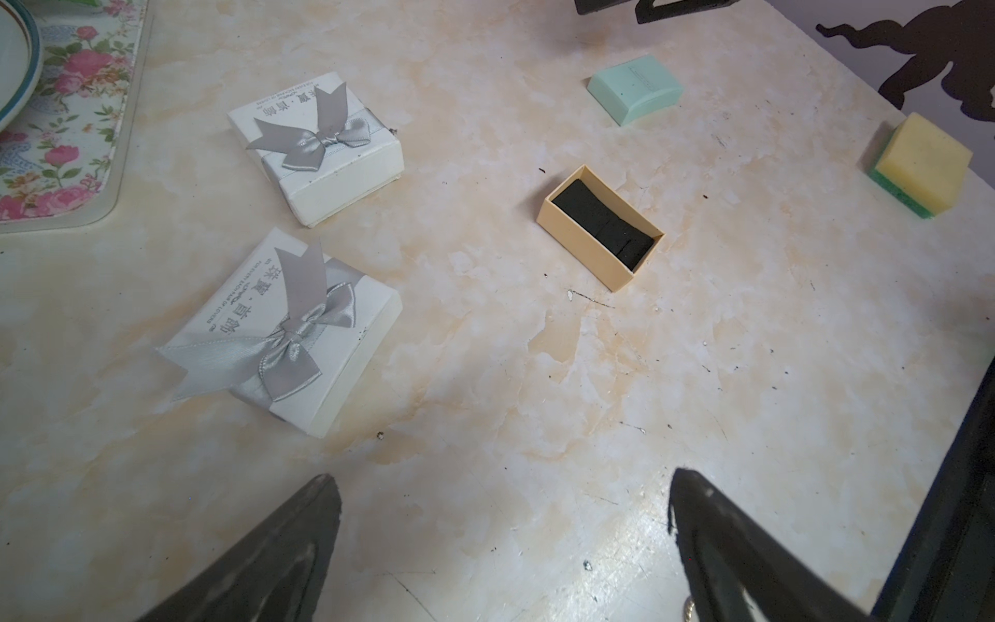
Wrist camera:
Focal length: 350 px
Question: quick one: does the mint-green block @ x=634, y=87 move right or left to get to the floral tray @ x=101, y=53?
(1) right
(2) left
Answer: (2) left

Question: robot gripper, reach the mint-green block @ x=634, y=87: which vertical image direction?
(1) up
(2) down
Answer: (1) up

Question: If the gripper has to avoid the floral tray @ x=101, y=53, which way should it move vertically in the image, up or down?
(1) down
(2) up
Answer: (1) down

